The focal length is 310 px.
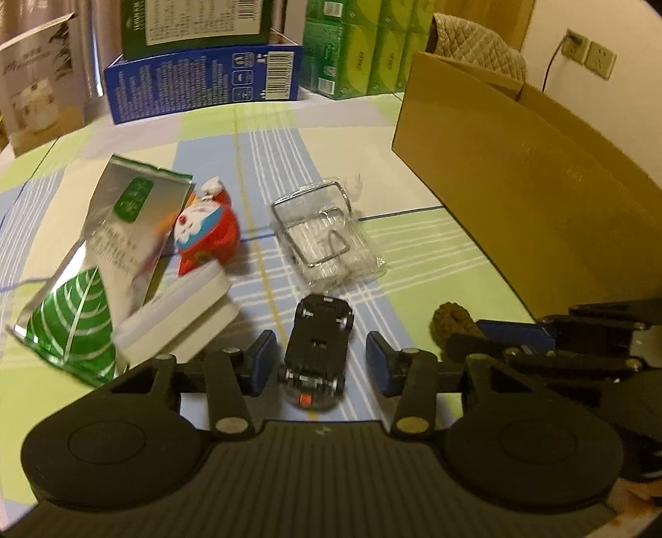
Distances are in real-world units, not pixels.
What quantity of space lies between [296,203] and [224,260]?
66 mm

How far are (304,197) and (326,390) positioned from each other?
0.14m

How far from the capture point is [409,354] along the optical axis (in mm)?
105

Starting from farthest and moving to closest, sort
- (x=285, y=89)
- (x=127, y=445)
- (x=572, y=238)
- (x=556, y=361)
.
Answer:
1. (x=285, y=89)
2. (x=572, y=238)
3. (x=556, y=361)
4. (x=127, y=445)

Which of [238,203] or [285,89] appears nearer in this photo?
[238,203]

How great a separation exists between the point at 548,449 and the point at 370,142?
0.37m

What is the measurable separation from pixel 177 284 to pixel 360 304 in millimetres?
118

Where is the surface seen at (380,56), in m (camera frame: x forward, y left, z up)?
(0.438, -0.097, 0.352)

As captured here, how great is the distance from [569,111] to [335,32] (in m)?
0.35

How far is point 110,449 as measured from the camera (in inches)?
1.69

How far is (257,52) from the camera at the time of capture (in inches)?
13.53

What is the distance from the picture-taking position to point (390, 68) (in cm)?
47.4

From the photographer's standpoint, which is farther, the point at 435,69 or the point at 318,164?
the point at 318,164

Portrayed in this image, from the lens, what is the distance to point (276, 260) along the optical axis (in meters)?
0.22

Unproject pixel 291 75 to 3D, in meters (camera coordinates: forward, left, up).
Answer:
(0.387, 0.046, 0.271)

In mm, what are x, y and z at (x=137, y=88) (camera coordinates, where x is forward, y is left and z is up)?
(313, 251, 235)

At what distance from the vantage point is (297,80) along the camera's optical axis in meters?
0.40

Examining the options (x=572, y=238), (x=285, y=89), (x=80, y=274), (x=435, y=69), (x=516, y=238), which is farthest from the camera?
(x=285, y=89)

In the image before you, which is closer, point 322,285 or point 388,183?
point 322,285

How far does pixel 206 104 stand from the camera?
377mm

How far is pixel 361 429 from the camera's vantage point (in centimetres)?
6.0

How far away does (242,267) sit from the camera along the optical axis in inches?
8.35

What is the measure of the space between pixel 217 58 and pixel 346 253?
330 millimetres
